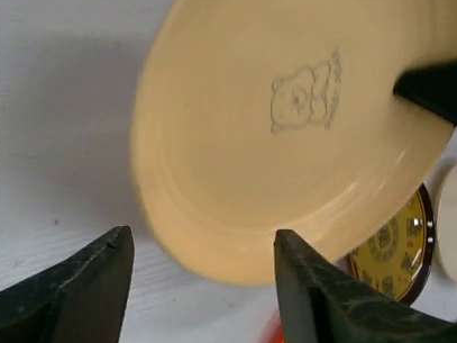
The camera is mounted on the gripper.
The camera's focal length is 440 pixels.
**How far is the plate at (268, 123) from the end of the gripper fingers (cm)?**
8.8 cm.

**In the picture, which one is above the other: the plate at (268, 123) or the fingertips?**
The plate at (268, 123).

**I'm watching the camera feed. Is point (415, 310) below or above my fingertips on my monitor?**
Below.

